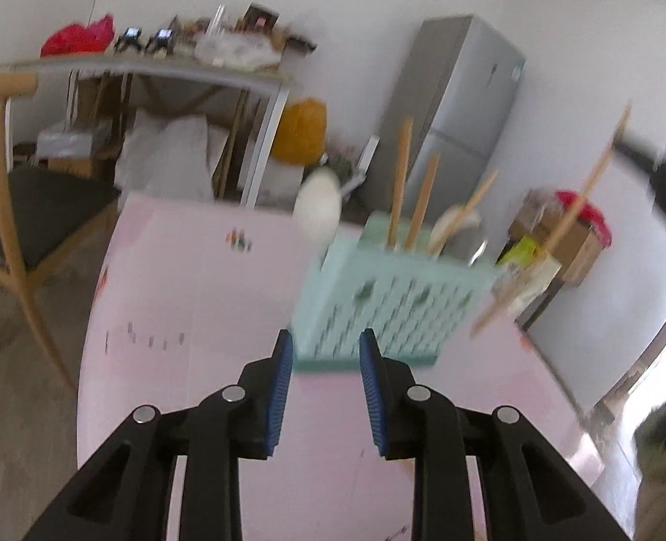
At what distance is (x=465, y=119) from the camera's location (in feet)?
5.261

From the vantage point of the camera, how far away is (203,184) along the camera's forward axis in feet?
4.415

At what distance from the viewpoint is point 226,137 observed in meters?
1.307

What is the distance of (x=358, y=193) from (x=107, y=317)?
7.216 ft

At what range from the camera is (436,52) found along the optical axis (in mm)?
1495

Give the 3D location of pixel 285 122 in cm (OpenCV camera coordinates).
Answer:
(-26.0, -82.6, 150.5)

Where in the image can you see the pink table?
(190,296)

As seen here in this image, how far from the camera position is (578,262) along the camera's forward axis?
1.087 m

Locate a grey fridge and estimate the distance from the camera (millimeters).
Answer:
(452,102), 1520 millimeters

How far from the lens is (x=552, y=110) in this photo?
1360 millimetres

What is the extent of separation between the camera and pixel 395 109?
6.290 feet

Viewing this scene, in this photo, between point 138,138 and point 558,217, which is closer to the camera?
point 138,138

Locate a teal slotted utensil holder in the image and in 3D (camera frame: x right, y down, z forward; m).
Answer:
[394,292], at (0.049, 0.017, 0.234)

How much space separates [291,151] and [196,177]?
0.561 m

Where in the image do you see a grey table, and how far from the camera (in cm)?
(156,71), 61.7 cm

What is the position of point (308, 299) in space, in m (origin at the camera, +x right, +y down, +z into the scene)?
(-0.020, 0.024, 0.244)

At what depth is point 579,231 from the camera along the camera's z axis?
103.5 centimetres

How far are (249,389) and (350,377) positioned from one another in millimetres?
218

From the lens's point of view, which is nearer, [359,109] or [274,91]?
[274,91]

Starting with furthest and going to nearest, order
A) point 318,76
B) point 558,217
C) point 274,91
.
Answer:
1. point 318,76
2. point 558,217
3. point 274,91

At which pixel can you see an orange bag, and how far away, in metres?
(301, 131), 1.553 metres

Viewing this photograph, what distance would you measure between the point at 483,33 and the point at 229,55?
158.4cm
